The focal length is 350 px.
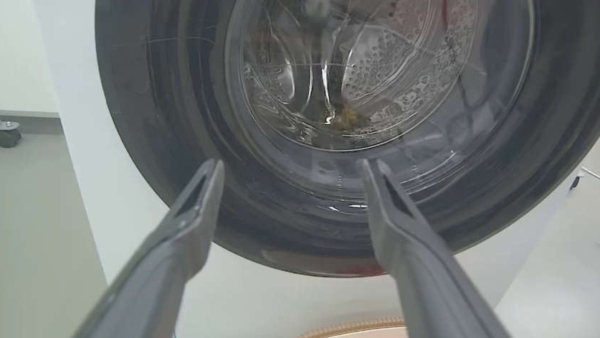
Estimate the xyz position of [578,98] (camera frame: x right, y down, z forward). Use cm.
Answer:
(28.8, -7.3, 35.8)

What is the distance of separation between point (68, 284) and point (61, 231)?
0.137 meters

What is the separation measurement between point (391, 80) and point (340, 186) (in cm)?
13.8

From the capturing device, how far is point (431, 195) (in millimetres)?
427

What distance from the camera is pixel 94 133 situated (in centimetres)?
34.7

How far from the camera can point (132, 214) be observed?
408mm

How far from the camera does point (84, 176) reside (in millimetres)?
377

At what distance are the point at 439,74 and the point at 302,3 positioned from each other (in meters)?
0.173

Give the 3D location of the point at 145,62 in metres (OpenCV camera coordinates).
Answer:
(-0.135, -0.093, 0.297)

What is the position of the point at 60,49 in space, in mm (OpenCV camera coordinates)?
(-211, -105, 294)

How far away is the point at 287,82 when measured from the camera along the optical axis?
37.5cm

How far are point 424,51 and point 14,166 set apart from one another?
3.051 ft

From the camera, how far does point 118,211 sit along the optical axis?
40.5cm

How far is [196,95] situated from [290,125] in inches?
4.49

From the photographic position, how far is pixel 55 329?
0.530 m

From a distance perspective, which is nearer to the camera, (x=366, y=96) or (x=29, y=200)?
(x=366, y=96)

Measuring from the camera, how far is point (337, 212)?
434mm

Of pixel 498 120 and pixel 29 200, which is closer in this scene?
pixel 498 120

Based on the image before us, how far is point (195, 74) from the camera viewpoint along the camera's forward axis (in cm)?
32.1

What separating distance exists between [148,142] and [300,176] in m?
0.171
